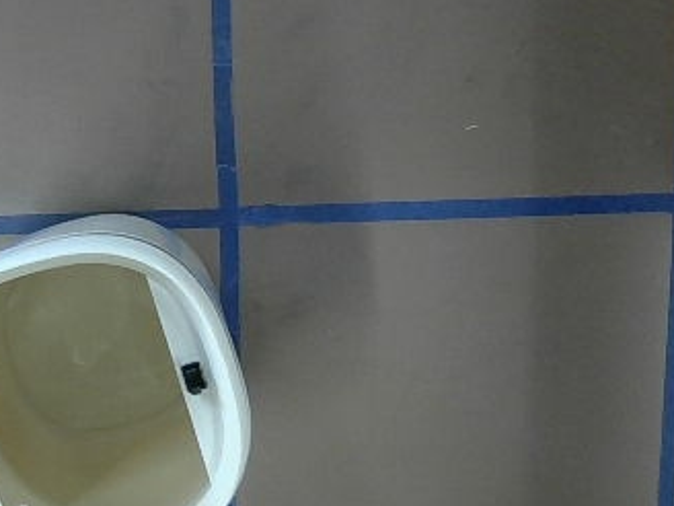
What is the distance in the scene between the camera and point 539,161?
49.8 cm

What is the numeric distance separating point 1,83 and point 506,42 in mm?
252

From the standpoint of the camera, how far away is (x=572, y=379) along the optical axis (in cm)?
52.0

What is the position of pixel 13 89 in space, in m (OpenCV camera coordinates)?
(-0.159, -0.081, 0.455)

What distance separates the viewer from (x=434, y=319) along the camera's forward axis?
1.655 feet

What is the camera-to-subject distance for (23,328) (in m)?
0.47

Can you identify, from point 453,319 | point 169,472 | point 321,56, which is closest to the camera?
point 169,472

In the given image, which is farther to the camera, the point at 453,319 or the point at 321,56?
the point at 453,319

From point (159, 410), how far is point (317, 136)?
16.3 centimetres

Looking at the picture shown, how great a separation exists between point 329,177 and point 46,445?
198 mm

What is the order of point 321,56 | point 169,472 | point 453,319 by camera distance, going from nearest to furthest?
point 169,472 → point 321,56 → point 453,319

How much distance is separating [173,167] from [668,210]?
25.7cm

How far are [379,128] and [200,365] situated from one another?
0.592 feet

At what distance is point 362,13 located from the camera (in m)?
0.47

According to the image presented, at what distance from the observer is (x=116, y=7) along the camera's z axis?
0.46m

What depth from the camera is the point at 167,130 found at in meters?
0.47

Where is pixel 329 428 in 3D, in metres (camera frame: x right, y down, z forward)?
(-0.004, 0.093, 0.507)

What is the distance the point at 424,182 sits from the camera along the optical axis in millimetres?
491

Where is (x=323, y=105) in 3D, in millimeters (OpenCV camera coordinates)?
(-7, -74, 478)

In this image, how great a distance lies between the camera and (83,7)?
1.488 feet

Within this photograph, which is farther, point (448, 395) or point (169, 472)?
point (448, 395)

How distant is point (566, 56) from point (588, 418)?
19.2 cm
